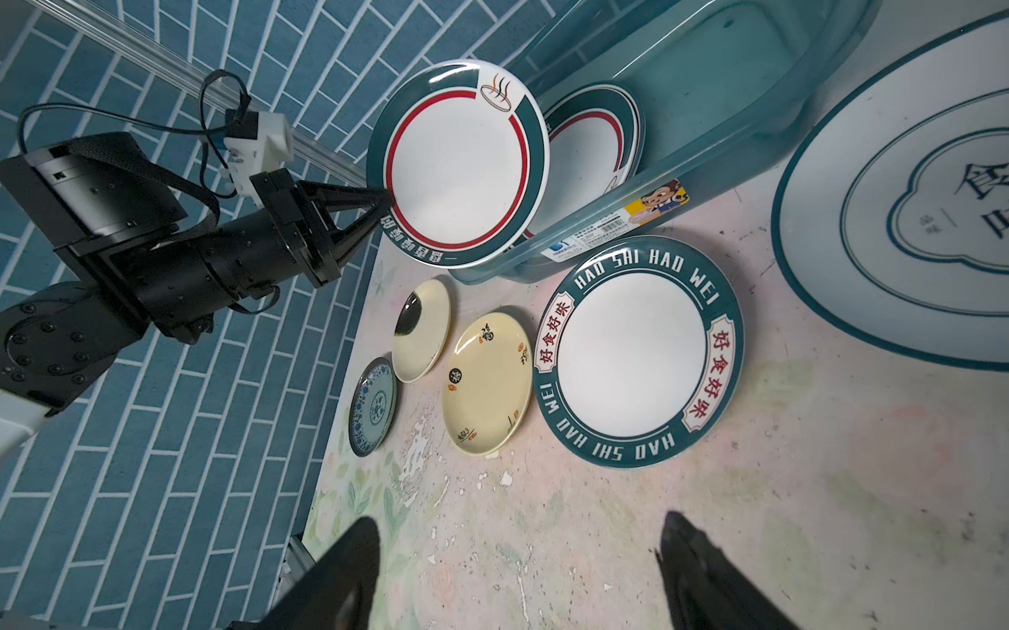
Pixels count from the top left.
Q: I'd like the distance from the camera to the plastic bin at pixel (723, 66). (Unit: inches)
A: About 12.6 in.
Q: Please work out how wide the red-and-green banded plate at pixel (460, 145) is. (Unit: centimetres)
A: About 16.4 cm.
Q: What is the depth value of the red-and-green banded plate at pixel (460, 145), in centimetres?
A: About 34.5 cm.
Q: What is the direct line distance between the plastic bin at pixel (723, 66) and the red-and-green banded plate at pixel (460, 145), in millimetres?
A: About 248 mm.
